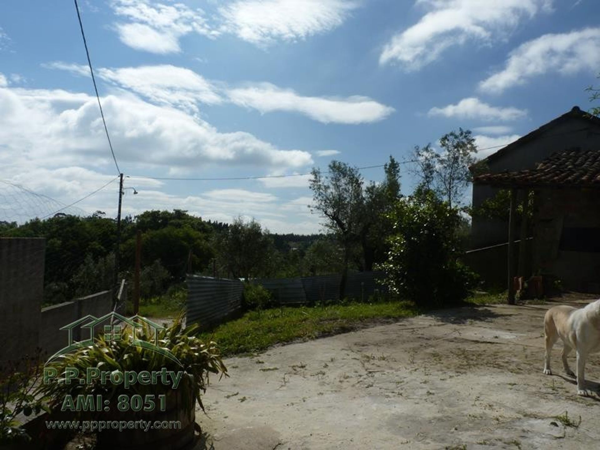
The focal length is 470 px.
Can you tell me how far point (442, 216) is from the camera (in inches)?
522

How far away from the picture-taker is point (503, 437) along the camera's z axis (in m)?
3.90

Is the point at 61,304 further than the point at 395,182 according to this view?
No

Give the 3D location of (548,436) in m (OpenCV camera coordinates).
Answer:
(2.07, 1.76, 3.88)

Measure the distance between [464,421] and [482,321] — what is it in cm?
576

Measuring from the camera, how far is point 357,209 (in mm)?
21969

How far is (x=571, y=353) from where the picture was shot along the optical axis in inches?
266

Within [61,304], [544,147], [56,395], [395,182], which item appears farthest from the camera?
[395,182]

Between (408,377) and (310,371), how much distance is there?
1320 mm

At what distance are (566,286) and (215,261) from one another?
12.6m

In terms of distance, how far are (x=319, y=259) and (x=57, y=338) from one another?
18166 millimetres

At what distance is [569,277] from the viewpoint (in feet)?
43.4

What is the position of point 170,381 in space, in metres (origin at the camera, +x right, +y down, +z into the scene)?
(-1.01, 1.21, 3.62)

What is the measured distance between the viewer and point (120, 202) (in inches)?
825

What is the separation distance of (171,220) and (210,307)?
47.5 meters

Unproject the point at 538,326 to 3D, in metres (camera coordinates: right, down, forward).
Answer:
(4.54, 1.92, 8.84)

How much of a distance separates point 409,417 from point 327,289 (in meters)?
16.2

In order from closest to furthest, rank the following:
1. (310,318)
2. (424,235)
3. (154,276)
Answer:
1. (310,318)
2. (424,235)
3. (154,276)

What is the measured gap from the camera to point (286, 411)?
4.82m

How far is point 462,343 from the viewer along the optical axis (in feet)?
25.2

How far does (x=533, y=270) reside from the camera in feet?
43.5

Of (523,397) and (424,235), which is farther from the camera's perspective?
(424,235)

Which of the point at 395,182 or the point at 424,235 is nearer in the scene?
the point at 424,235
